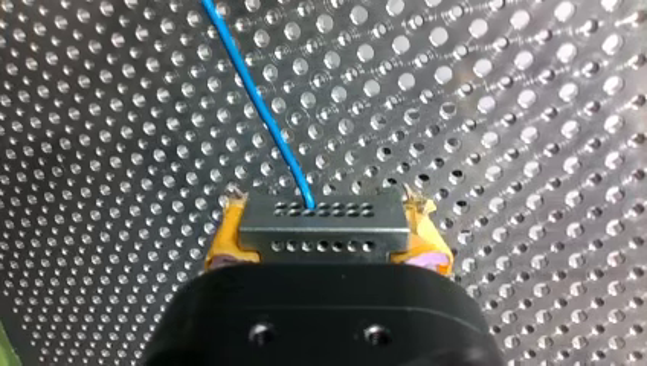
Which of these is closer to the viewer: the spot at <577, 232> or the connector at <321, 221>?

connector at <321, 221>

For the spot at <457, 253> and the spot at <273, 285>, whose distance to the camera is larger?

spot at <457, 253>

camera to the spot at <304, 112> distance pls
(in cm) Round it. Leave out the unit.

28

Depth to the spot at <588, 226>, please. (in cm) Round it. Leave out the unit.

26

How far away from the viewer does the spot at <373, 160> sit, in cm? Round it. Leave out the unit.

28

